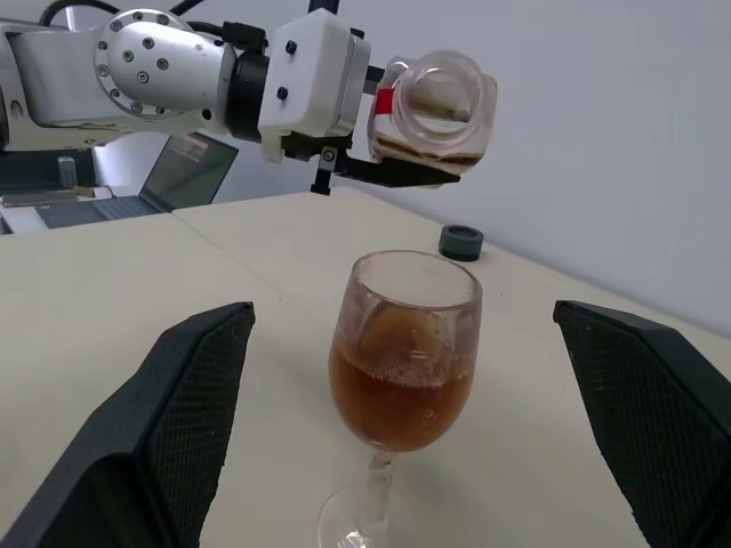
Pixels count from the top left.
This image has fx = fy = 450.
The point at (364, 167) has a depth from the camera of 23 cm.
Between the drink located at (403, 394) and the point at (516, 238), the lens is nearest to the drink located at (403, 394).
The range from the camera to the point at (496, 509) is 29 cm.
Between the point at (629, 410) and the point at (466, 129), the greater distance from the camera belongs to the point at (466, 129).
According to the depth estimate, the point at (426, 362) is 18 cm from the camera.
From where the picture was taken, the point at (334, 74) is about 20 cm away.
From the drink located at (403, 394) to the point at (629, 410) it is 11 cm.
